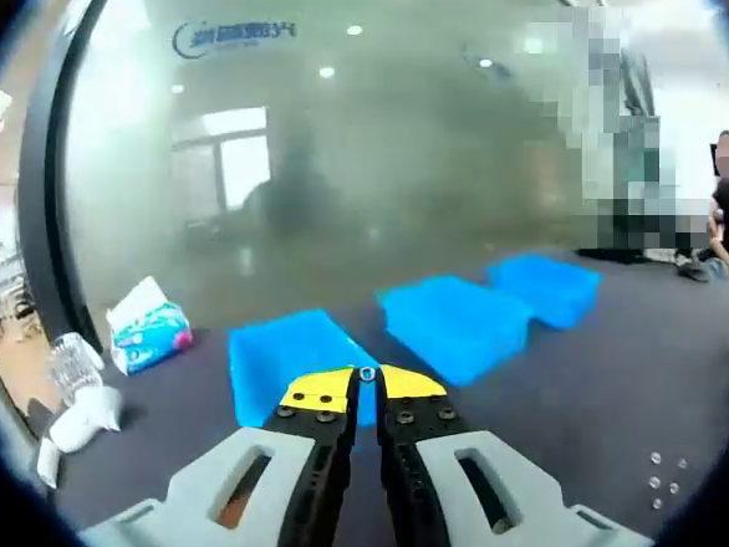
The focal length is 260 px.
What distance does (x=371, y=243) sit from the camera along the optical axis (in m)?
0.48

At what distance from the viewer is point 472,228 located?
560mm

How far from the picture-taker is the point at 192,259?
1.217 feet

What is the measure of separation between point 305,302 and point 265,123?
0.32m

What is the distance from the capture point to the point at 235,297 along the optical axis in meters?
0.41

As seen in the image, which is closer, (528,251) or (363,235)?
(363,235)

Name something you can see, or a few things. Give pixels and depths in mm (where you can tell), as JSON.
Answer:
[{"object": "tissue pack", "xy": [148, 328], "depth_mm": 271}, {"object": "small metal washer", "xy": [368, 374]}]

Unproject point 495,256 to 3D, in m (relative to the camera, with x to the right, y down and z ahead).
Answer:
(0.331, -0.039, 0.610)

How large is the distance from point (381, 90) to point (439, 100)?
0.452ft

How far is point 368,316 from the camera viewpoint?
0.41 meters

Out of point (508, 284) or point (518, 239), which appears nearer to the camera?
point (508, 284)

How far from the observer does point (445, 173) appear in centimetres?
50.1

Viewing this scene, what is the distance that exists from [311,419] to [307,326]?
232mm

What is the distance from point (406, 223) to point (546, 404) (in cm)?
39.7

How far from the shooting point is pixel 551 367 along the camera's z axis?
0.22 m

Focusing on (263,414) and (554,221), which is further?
(554,221)

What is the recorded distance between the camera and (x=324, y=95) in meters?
0.38

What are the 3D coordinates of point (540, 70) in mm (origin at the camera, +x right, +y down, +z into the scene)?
(592, -673, 534)
